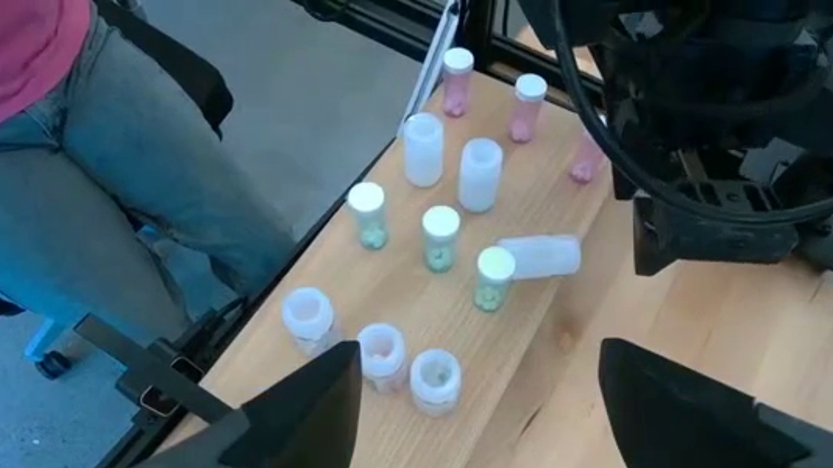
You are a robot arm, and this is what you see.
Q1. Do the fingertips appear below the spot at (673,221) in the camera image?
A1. Yes.

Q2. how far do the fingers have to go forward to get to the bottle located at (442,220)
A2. Approx. 10.4in.

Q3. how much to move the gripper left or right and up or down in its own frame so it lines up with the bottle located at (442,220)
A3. Go 0.7in to the left and 1.3in down.

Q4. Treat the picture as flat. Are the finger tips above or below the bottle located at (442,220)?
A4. The finger tips appear below the bottle located at (442,220) in the picture.

